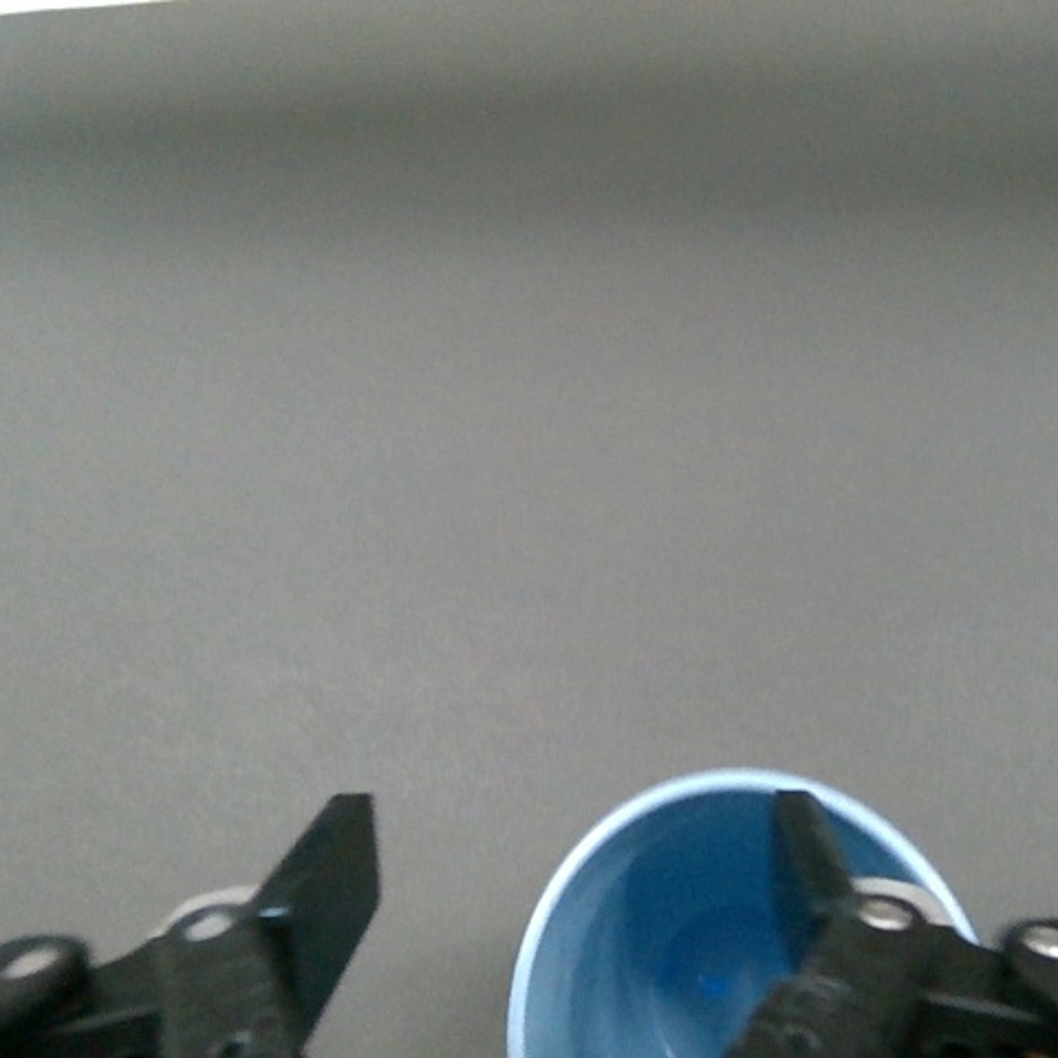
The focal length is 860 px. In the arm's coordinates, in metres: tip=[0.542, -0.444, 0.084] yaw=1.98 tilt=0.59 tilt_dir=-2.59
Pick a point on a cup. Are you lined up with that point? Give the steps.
Cup: at (664, 959)
Where the gripper would land: (583, 868)
Gap right in the picture ≈ 0.011 m
Gap up in the picture ≈ -0.015 m
Picture right, in the arm's axes = (cos(yaw), sin(yaw)) = (cos(1.98), sin(1.98)) = (-0.398, 0.917)
Picture up, in the arm's axes = (-sin(yaw), cos(yaw)) = (-0.917, -0.398)
Move = gap right · picture right + gap up · picture up = 0.011 · (-0.398, 0.917) + (-0.015) · (-0.917, -0.398) = (0.009, 0.016) m
Target = tip + move = (0.542, -0.444) + (0.009, 0.016) = (0.551, -0.428) m
Length of the move = √(0.009² + 0.016²) = 0.018 m
Lined up (within 0.02 m)? 0.018 < 0.02, so yes
